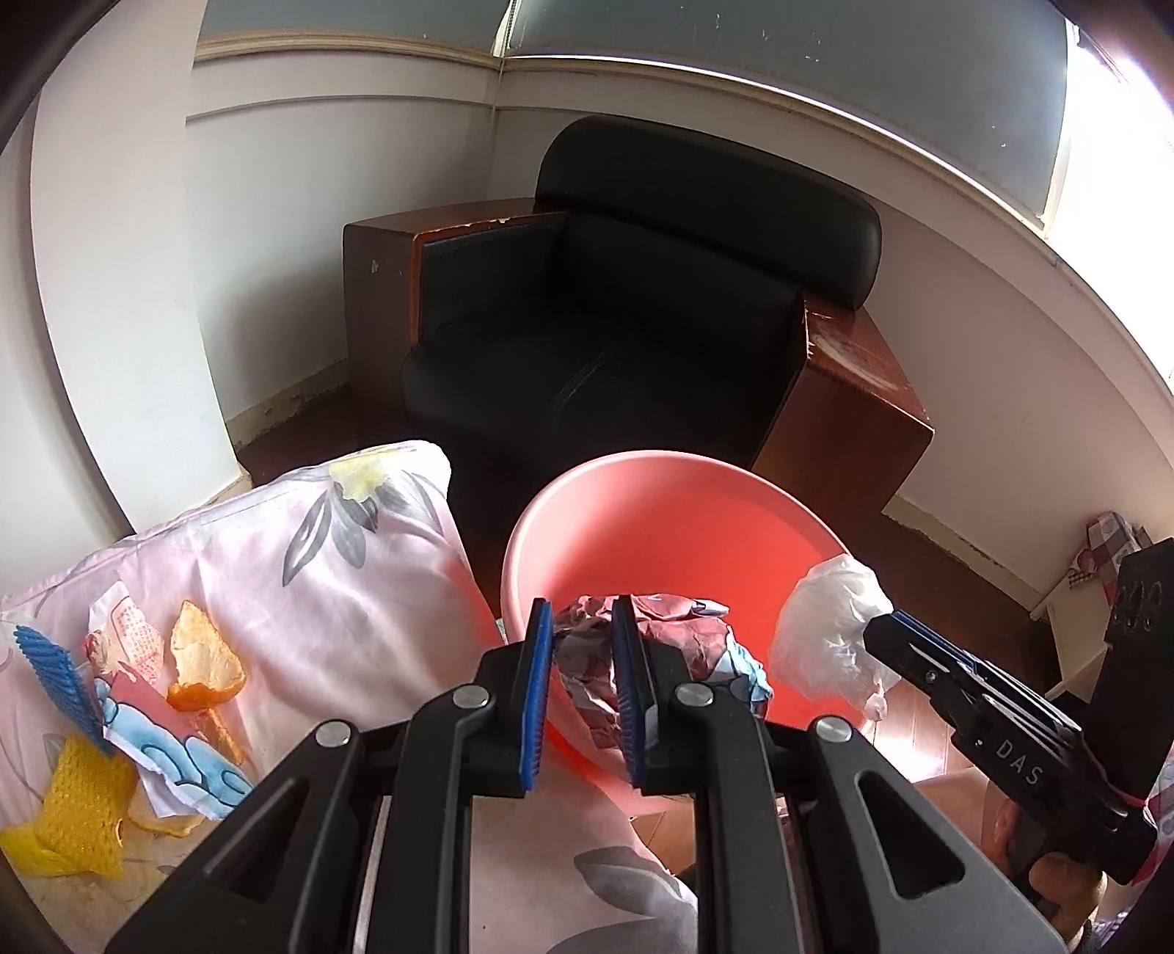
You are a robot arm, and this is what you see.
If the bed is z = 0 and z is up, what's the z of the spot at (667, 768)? 0.128 m.
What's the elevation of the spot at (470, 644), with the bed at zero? 0.000 m.
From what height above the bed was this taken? 0.204 m.
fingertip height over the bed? 0.086 m.
